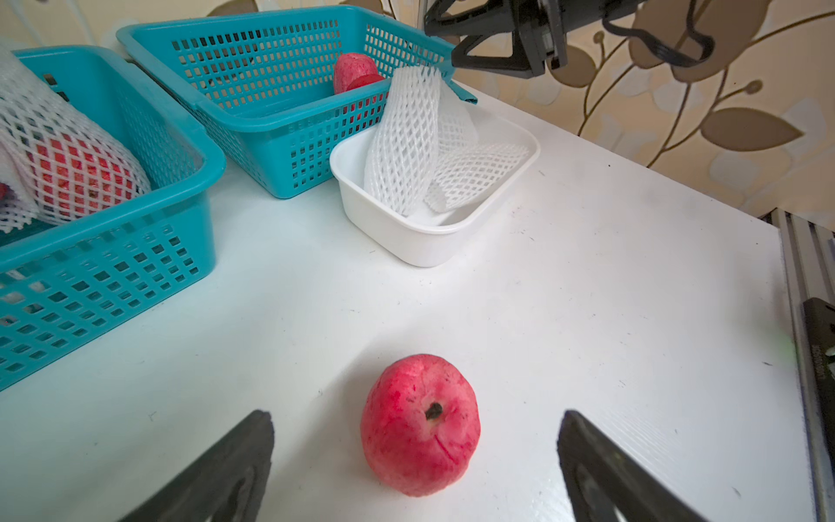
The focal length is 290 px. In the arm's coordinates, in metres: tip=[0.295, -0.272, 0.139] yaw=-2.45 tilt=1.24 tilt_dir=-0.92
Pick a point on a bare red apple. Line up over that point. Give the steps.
Bare red apple: pixel (420, 424)
Where the gripper would land: (398, 470)
Offset right in the image ~ 0.008 m
Offset up in the image ~ 0.016 m
Image right, in the arm's axes = (cos(yaw), sin(yaw)) = (cos(-2.45), sin(-2.45)) = (-0.770, -0.638)
Image up, in the arm's axes = (-sin(yaw), cos(yaw)) = (0.638, -0.770)
Move = offset right * image right + offset up * image up = 0.008 * (-0.770, -0.638) + 0.016 * (0.638, -0.770) = (0.004, -0.017) m
Goal = tip + move = (0.295, -0.272) + (0.004, -0.017) = (0.299, -0.289) m
Distance to move = sqrt(0.004**2 + (-0.017)**2) = 0.017 m
Lined up before moving (within 0.02 m)? 0.017 < 0.02, so yes
